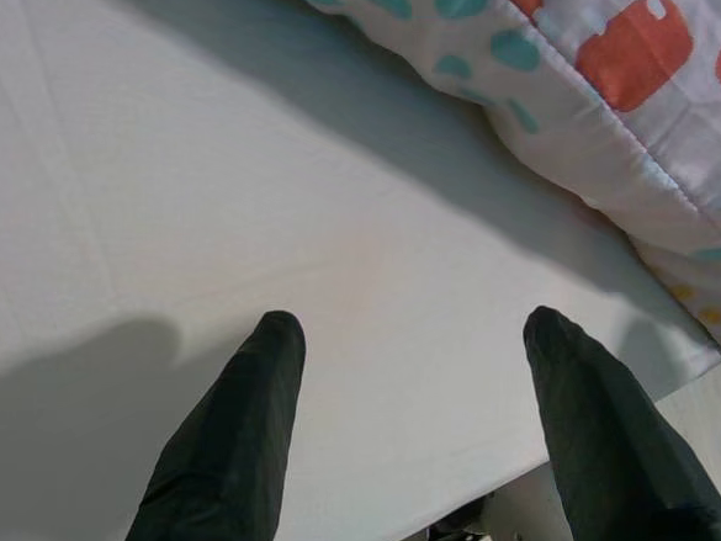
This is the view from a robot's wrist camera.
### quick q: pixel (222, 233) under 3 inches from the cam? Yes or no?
No

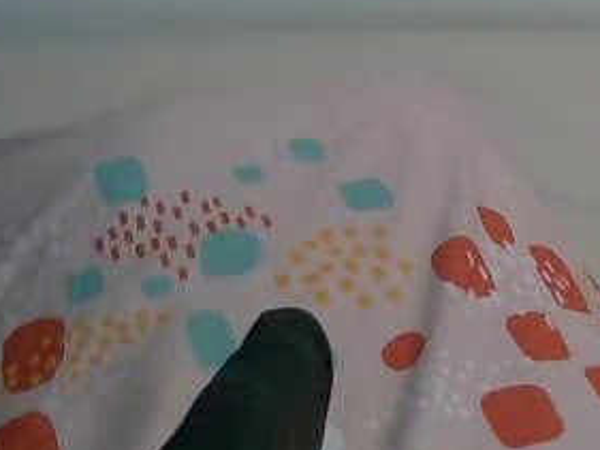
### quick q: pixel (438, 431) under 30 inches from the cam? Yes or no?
Yes

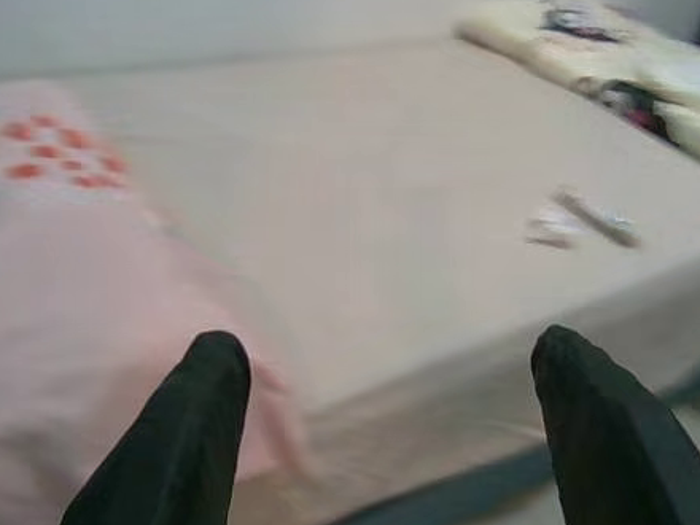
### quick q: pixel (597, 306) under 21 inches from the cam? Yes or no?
No

